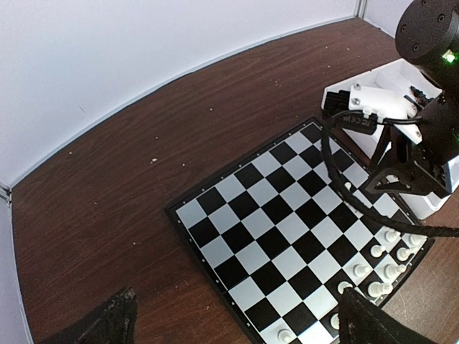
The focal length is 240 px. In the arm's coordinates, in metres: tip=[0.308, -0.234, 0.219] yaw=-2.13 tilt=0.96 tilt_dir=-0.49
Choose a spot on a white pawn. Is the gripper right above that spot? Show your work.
White pawn: pixel (378, 289)
Going straight down, the gripper lands at: (253, 306)
Offset right in the picture ≈ 0.156 m
Offset up in the picture ≈ 0.006 m
Picture right, in the arm's axes = (cos(yaw), sin(yaw)) = (cos(-2.13), sin(-2.13)) = (-0.531, -0.848)
Picture up, in the arm's axes = (-sin(yaw), cos(yaw)) = (0.848, -0.531)
Move = offset right × picture right + offset up × picture up = 0.156 × (-0.531, -0.848) + 0.006 × (0.848, -0.531) = (-0.078, -0.135) m
Target = tip + move = (0.308, -0.234) + (-0.078, -0.135) = (0.230, -0.369) m
Distance to move = √((-0.078)² + (-0.135)²) = 0.156 m
Lined up (within 0.02 m)? 0.156 ≥ 0.02, so no
